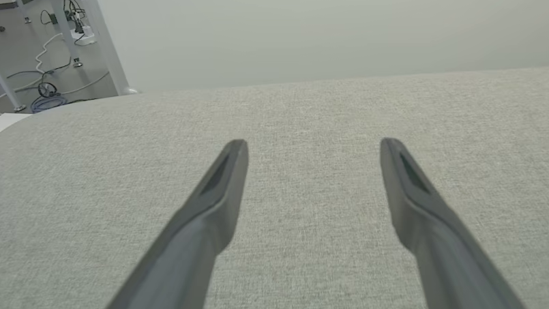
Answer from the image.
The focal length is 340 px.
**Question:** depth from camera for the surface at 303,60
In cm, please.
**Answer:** 64.0

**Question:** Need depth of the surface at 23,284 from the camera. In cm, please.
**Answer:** 22.1

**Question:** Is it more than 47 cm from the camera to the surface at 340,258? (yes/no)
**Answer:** no

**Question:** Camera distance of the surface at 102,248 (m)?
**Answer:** 0.233

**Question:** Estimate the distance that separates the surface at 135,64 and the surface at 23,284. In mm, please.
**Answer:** 528

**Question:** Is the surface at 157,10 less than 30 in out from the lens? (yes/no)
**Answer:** yes

